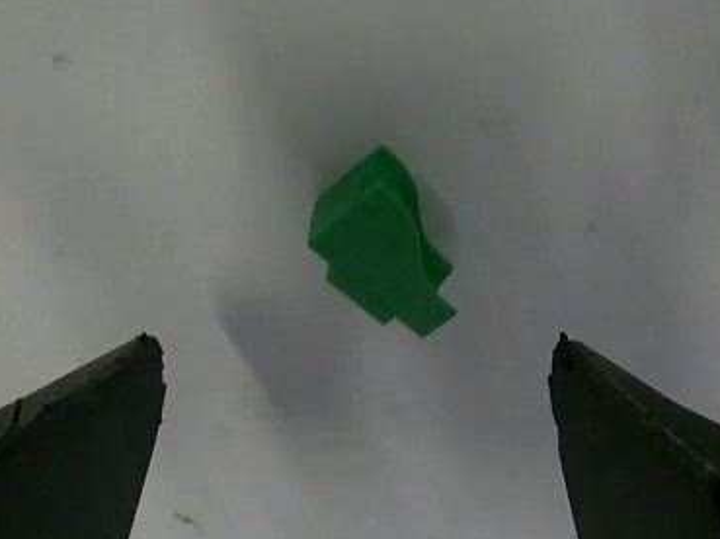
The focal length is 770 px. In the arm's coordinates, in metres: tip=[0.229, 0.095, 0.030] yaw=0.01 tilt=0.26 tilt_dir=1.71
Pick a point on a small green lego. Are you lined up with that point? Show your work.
Small green lego: at (383, 241)
Going straight down, the gripper lands at: (360, 286)
Gap right in the image ~ 0.005 m
Gap up in the image ~ 0.023 m
Image right, in the arm's axes = (cos(yaw), sin(yaw)) = (cos(0.01), sin(0.01)) = (1.000, 0.010)
Image up, in the arm's axes = (-sin(yaw), cos(yaw)) = (-0.010, 1.000)
Move = gap right * image right + gap up * image up = 0.005 * (1.000, 0.010) + 0.023 * (-0.010, 1.000) = (0.005, 0.023) m
New position = tip + move = (0.229, 0.095) + (0.005, 0.023) = (0.234, 0.118) m
Distance to move = sqrt(0.005**2 + 0.023**2) = 0.024 m
Lined up (within 0.02 m)? 0.024 >= 0.02, so no
